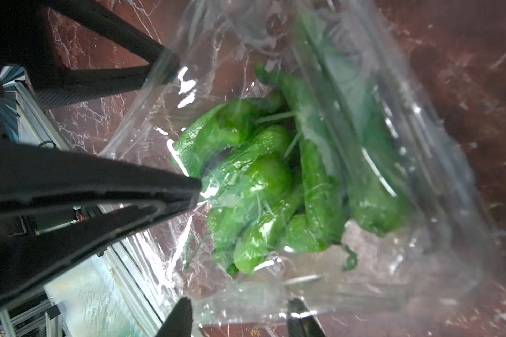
If I want the jaws centered on the pepper at (260, 236) vertically in the wrist view, how far up or down do I go? Report lengths in millimeters.
-> 8 mm up
Do we move right or left to line up with the pepper at (260, 236)?
(A) right
(B) left
-> A
From this vantage point, how far off is the pepper at (260, 236)?
(A) 292 mm
(B) 188 mm
(C) 78 mm
(D) 121 mm
-> D
